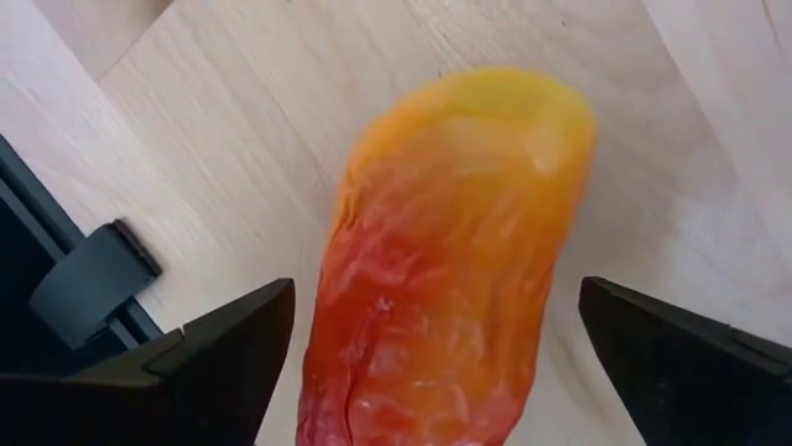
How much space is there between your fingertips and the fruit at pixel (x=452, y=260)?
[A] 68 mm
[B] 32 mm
B

